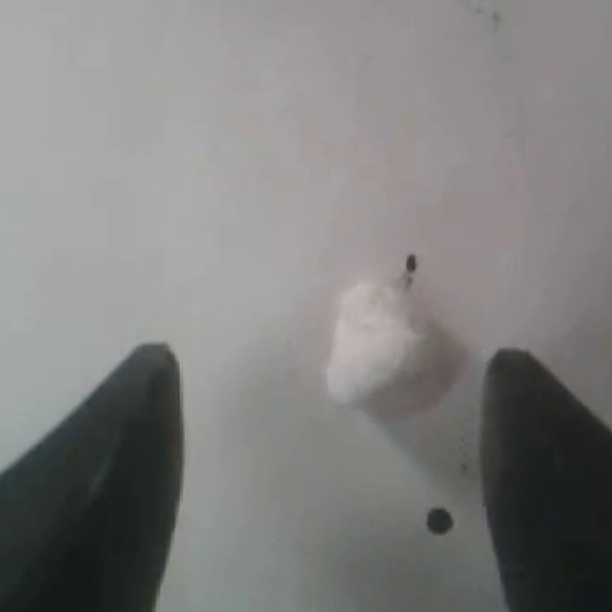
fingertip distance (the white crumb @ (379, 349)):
2.0 centimetres
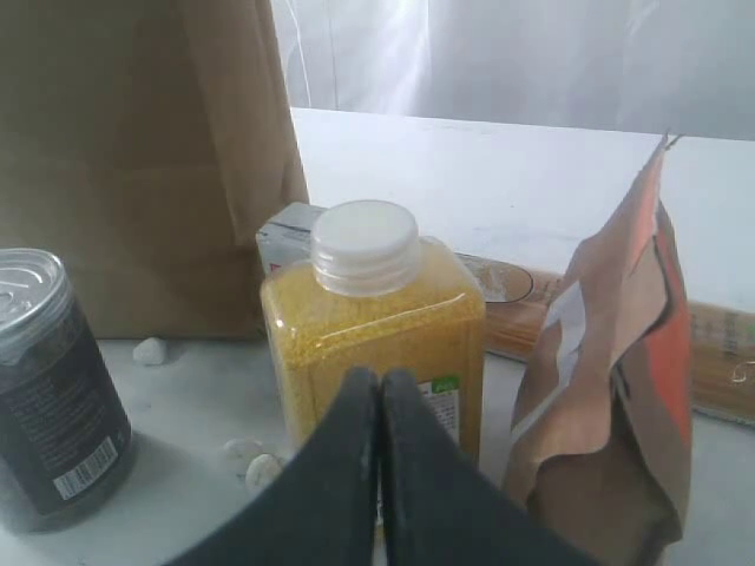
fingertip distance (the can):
20.4 centimetres
